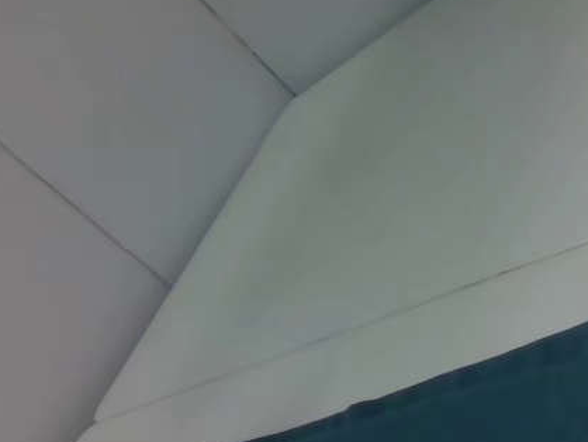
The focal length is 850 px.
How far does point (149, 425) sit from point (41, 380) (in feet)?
0.73

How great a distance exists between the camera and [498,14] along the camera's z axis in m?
0.86

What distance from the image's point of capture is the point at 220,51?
4.014 feet

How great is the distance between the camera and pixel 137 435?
79.6 centimetres

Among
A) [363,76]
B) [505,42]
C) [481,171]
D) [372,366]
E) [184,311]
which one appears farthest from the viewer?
[363,76]

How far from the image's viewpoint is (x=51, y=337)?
979 mm

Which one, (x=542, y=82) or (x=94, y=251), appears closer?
(x=542, y=82)

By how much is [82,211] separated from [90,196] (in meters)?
0.02

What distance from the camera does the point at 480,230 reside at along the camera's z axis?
570 mm

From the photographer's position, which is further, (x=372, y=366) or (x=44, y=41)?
(x=44, y=41)

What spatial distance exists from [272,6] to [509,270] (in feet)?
2.49

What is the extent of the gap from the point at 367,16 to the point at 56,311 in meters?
0.55

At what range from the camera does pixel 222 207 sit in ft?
3.81

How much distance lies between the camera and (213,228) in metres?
1.12

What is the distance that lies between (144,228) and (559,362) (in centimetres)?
74.4

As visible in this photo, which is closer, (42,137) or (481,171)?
(481,171)

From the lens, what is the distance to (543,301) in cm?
46.0

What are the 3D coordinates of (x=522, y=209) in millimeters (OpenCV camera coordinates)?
(148, -8, 549)

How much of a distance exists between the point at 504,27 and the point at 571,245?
396mm

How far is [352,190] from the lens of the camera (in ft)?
2.68

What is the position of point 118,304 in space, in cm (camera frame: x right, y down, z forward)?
(-21.2, 10.2, 104.2)

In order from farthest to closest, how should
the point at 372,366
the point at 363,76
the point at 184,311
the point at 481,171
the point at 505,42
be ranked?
the point at 363,76
the point at 184,311
the point at 505,42
the point at 481,171
the point at 372,366

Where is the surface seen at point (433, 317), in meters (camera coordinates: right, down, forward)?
(0.088, 0.061, 0.536)
